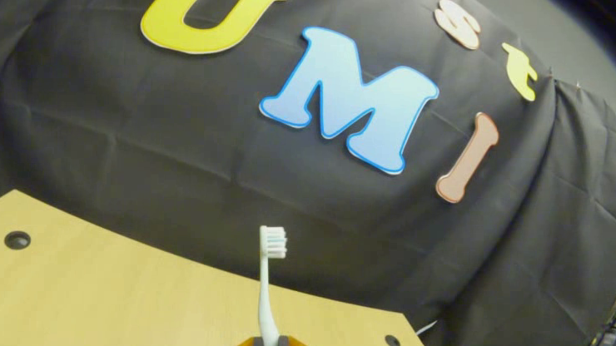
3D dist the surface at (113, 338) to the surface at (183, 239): 433 mm
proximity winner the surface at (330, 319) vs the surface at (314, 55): the surface at (330, 319)
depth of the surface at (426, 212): 794 mm
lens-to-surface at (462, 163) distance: 771 mm
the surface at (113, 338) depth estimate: 232 mm
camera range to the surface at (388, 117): 704 mm
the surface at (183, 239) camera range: 656 mm
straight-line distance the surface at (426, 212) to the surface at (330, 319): 487 mm
